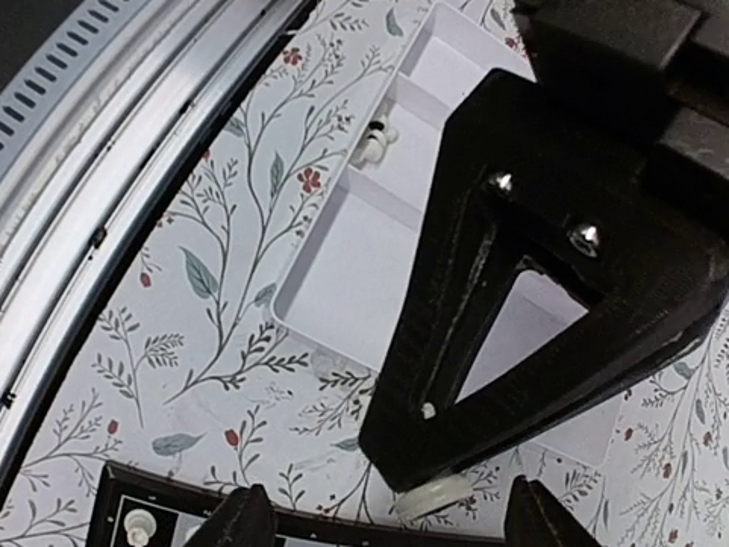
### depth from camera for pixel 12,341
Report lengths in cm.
24.8 cm

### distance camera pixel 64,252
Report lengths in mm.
266 mm

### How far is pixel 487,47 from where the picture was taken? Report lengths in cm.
36.9 cm

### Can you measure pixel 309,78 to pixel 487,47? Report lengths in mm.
143 mm

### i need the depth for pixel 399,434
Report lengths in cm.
10.7 cm

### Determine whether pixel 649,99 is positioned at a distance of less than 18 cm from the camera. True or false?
true

